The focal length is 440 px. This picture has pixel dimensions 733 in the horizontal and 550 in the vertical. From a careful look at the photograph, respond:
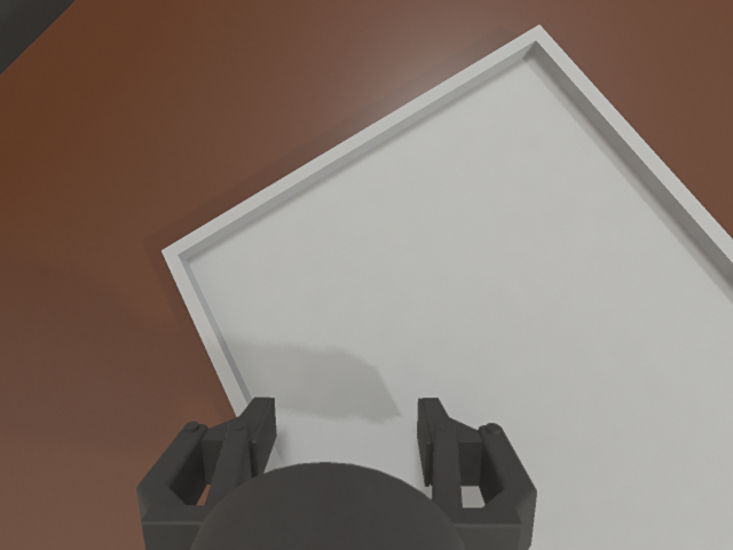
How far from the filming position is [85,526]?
190 millimetres

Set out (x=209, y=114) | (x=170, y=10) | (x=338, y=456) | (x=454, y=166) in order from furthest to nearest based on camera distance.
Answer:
(x=170, y=10) → (x=209, y=114) → (x=454, y=166) → (x=338, y=456)

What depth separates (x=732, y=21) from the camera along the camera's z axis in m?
0.203

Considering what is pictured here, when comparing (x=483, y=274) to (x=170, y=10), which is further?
(x=170, y=10)

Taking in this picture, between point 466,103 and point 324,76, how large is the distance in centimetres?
7.5

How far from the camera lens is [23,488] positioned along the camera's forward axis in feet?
0.648

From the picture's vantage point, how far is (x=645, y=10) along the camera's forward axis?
0.211m

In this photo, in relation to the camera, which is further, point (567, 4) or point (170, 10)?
point (170, 10)

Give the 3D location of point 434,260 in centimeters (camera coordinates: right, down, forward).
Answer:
(3.0, -0.6, 19.3)

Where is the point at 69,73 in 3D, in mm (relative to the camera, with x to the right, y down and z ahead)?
(-170, -115, 251)

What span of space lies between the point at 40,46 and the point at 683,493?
0.388 meters

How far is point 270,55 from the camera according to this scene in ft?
0.771

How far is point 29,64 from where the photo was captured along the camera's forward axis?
0.844ft

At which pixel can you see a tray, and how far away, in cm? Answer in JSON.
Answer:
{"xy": [490, 304], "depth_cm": 18.5}

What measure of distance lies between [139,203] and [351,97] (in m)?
0.121

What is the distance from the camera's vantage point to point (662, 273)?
179 mm

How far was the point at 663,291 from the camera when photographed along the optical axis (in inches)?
6.97

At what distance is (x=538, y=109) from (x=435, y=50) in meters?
0.061
